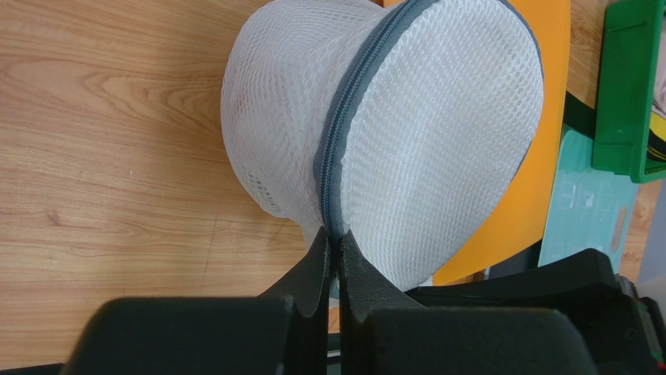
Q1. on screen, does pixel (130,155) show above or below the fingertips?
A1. Above.

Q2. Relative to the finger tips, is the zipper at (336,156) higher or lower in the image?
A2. Higher.

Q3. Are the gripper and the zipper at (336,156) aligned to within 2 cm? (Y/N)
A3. N.

